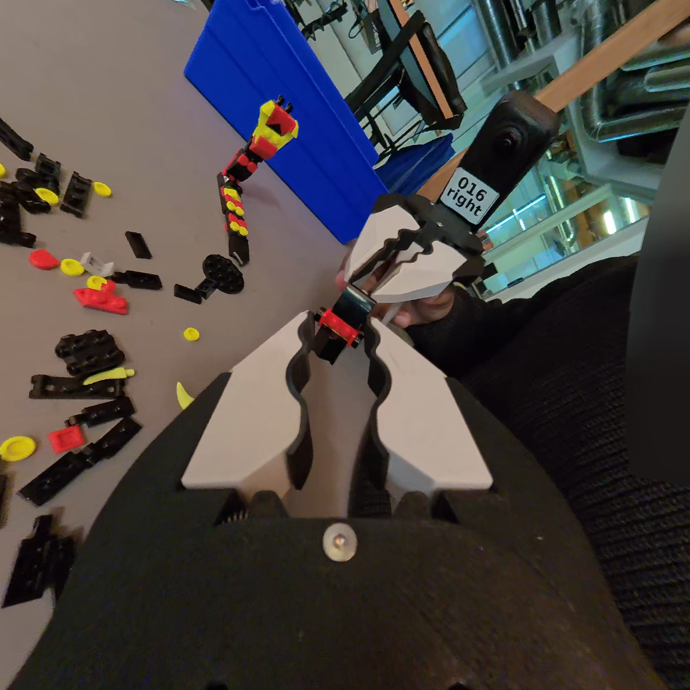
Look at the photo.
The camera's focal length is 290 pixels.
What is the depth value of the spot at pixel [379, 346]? 4.3 inches, roughly.
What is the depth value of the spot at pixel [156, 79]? 10.2 inches, roughly.
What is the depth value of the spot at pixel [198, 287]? 7.4 inches, roughly.
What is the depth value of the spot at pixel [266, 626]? 1.6 inches, roughly.
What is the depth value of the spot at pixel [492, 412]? 9.2 inches, roughly.
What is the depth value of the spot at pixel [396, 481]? 2.8 inches, roughly.
